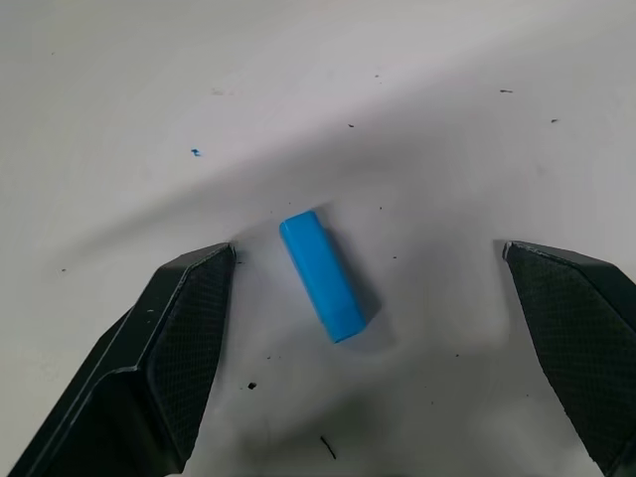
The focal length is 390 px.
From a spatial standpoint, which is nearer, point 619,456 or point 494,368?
point 619,456

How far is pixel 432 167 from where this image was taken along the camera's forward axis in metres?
0.118

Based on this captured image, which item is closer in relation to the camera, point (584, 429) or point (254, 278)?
point (584, 429)

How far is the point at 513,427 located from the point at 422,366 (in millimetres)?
24

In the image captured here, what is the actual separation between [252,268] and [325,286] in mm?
21

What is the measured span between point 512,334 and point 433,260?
2.7 cm

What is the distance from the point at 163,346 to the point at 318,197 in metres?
0.063

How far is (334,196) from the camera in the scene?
113 mm

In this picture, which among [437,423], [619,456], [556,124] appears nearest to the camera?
[619,456]

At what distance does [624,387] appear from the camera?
6.2 cm

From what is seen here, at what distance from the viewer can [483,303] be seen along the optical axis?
0.102 m

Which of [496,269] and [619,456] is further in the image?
[496,269]

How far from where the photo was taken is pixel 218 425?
0.092 meters

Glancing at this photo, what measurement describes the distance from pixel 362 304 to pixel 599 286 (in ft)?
0.168

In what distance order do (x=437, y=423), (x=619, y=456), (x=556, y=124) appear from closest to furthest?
(x=619, y=456) < (x=437, y=423) < (x=556, y=124)

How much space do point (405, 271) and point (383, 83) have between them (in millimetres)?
66

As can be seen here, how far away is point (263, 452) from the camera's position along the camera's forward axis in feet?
0.298

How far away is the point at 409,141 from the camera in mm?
121

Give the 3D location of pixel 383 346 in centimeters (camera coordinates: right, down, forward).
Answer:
(1.8, 2.7, 9.9)

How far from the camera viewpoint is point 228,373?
96 mm

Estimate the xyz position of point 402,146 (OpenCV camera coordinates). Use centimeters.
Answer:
(2.8, -2.8, 12.0)

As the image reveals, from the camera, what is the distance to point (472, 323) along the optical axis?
0.328 ft

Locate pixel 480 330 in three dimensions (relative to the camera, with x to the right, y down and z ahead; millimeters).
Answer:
(43, 24, 99)
